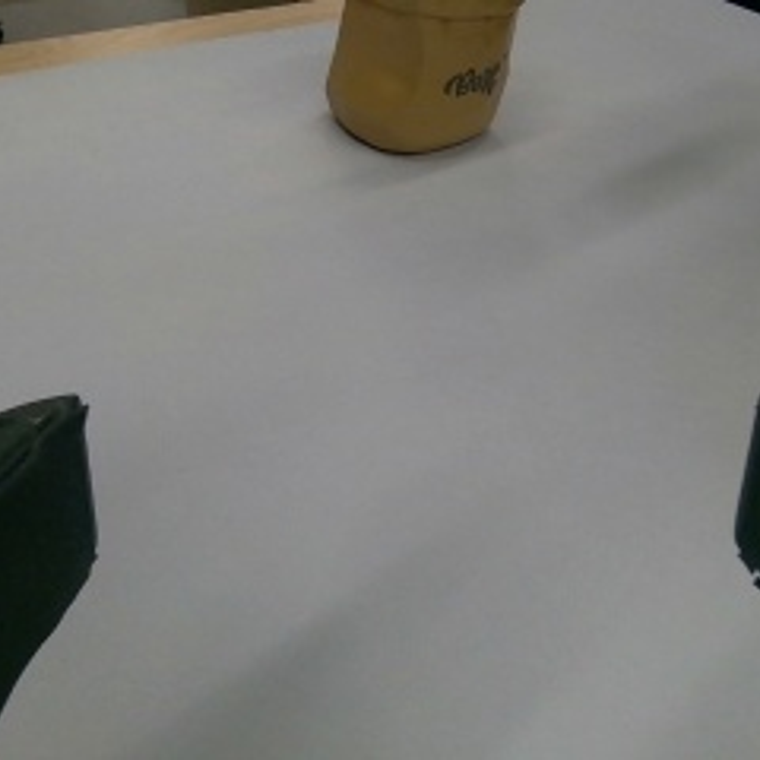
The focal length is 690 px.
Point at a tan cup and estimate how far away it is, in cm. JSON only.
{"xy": [419, 71], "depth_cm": 28.7}
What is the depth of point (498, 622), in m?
0.155
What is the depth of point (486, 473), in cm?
18.6
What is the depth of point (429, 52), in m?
0.282
